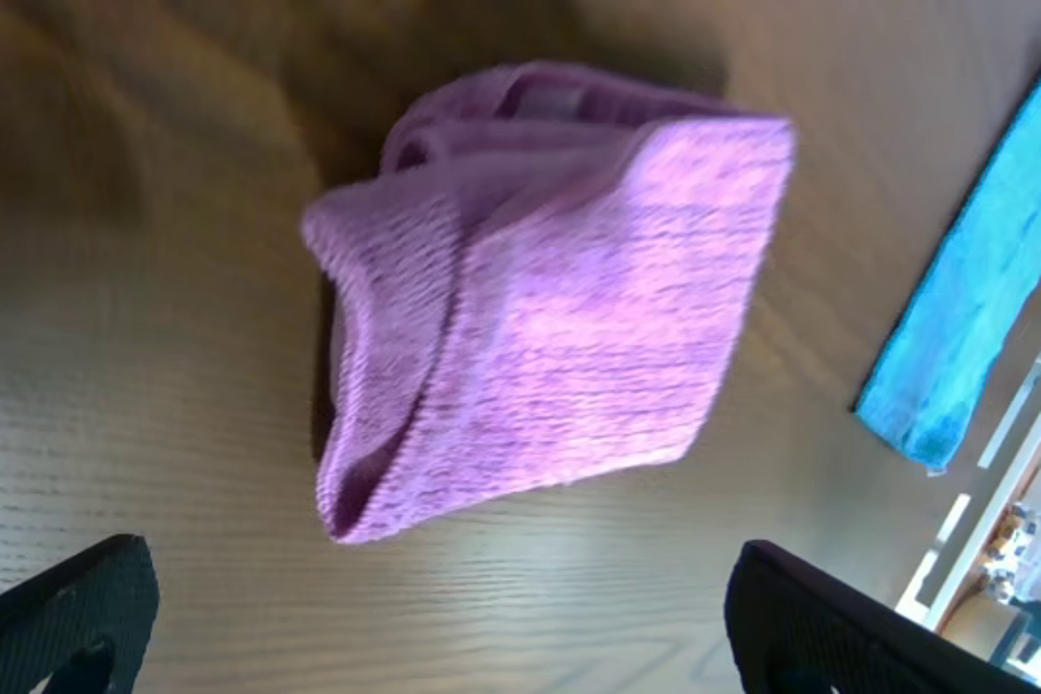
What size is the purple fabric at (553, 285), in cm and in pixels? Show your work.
Actual size ≈ 12.4 cm
Edges: (541, 63), (565, 483)
Size in pixels = sqrt((565 - 541)^2 + (483 - 63)^2) = 421 px
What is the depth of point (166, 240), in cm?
13.8
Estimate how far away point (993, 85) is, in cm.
37.9
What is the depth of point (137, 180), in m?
0.130
